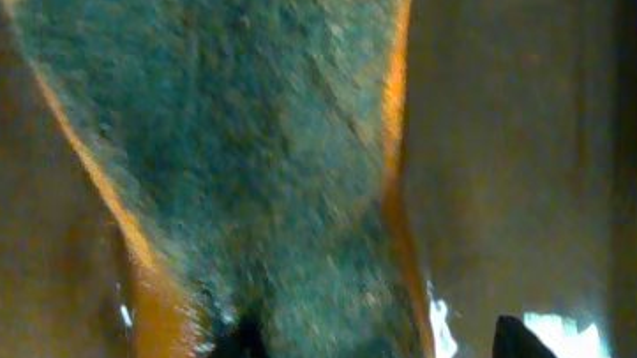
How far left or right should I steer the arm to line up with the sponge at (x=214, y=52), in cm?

2.0 centimetres to the left

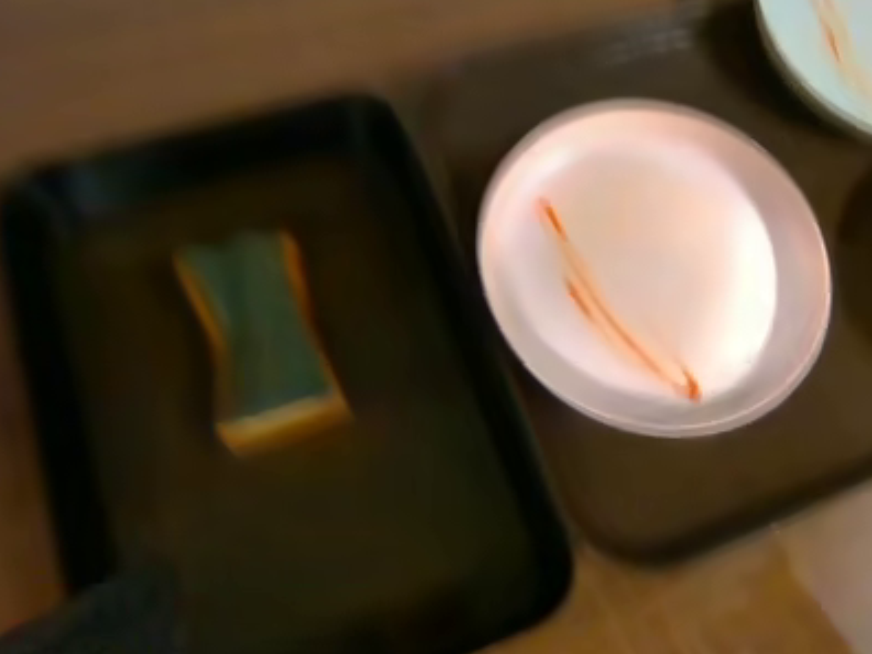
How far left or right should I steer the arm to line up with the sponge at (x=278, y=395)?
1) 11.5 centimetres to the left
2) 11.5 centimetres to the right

1

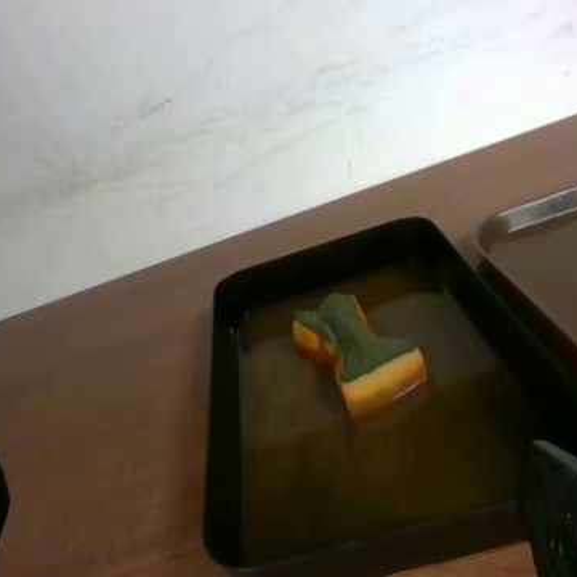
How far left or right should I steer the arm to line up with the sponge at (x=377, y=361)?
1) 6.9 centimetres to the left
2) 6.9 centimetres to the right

2

